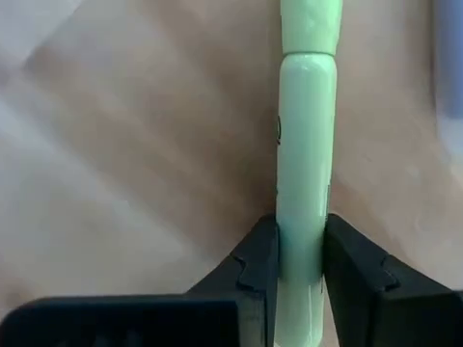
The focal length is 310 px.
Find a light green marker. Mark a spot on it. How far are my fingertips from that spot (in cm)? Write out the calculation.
Where the fingertips would meet: pixel (302, 227), depth ≈ 10.9 cm
Light green marker: pixel (310, 15), depth ≈ 8.5 cm
Ahead = object depth - fingertip depth = 8.5 - 10.9 = -2.4 cm
Right of the fingertips ≈ 0.0 cm
Down from the fingertips ≈ -6.2 cm
Straight-line distance = sqrt(ahead^2 + right^2 + down^2) = sqrt((-2.4)^2 + 0.0^2 + (-6.2)^2) = 6.6 cm
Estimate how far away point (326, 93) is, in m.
0.09
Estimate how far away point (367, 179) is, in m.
0.12
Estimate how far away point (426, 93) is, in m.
0.11
